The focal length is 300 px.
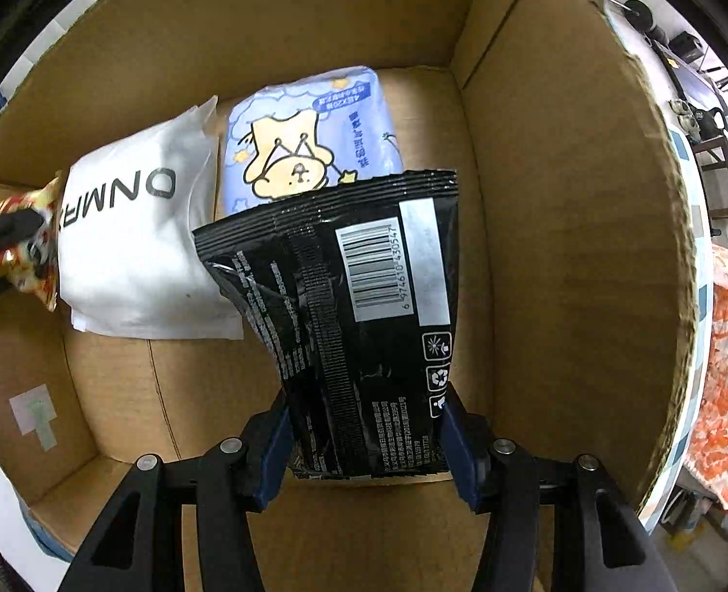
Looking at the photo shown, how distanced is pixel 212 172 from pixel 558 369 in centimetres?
19.0

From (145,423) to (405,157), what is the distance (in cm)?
25.6

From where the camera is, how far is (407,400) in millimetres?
89

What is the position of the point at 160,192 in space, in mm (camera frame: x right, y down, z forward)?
(-90, -47, 104)

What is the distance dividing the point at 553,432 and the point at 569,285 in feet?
0.202

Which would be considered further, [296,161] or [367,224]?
[296,161]

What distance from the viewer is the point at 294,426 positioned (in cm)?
9.6

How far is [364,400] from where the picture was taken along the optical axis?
3.55 inches

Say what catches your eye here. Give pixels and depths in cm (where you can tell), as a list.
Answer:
- white packet (136, 242): 10.3 cm
- blue tissue pack (312, 135): 11.3 cm
- yellow bag (24, 242)
- black snack pouch (363, 291): 7.7 cm

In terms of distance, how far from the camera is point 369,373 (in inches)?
3.42

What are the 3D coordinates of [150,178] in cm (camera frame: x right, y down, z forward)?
(-9.5, -5.4, 10.1)

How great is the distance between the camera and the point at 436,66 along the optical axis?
0.462 feet

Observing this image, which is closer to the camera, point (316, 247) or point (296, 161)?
point (316, 247)

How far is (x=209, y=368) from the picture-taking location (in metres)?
0.163

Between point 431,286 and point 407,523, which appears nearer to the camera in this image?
point 431,286

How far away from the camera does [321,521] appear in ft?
0.447

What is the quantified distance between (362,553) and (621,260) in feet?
0.551

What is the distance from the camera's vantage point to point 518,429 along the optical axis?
127 mm
